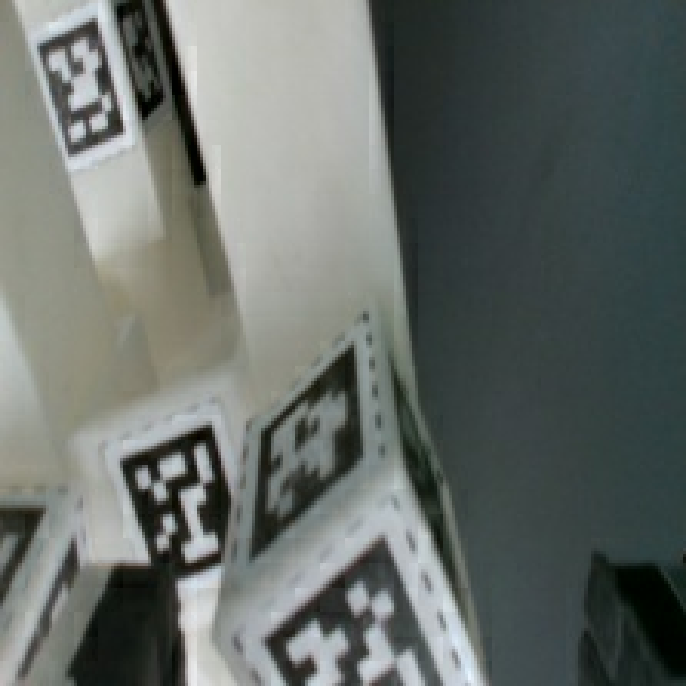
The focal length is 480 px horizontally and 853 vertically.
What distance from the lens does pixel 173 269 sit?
16.3cm

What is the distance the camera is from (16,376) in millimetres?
89

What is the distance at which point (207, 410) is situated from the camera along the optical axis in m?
0.093

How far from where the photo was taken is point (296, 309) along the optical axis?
0.085 metres

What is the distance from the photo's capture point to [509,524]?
229mm

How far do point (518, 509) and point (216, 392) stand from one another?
17.6 cm

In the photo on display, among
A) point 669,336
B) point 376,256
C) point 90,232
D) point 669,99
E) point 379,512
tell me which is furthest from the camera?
point 669,336

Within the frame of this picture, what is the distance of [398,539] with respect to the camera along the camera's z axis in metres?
0.062

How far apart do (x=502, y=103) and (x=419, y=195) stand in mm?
36

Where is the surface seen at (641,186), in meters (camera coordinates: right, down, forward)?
(0.117, -0.035, 0.189)

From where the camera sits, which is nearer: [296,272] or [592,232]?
[296,272]

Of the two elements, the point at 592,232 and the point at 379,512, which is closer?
the point at 379,512

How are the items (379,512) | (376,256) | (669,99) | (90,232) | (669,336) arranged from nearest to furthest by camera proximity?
(379,512) → (376,256) → (90,232) → (669,99) → (669,336)

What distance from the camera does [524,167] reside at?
0.611 feet

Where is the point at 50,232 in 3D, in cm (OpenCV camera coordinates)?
(-5.9, -1.3, 9.9)

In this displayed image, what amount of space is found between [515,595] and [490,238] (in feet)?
0.354

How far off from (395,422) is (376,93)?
3.0 cm

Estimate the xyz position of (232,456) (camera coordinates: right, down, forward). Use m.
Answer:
(-0.022, 0.013, 0.096)

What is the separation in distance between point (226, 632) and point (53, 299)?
0.059 m

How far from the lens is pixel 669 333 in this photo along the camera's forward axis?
0.206 meters

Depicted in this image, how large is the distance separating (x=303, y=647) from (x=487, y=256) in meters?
0.150

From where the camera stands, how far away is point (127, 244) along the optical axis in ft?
0.514

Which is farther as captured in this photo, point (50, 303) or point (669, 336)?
point (669, 336)
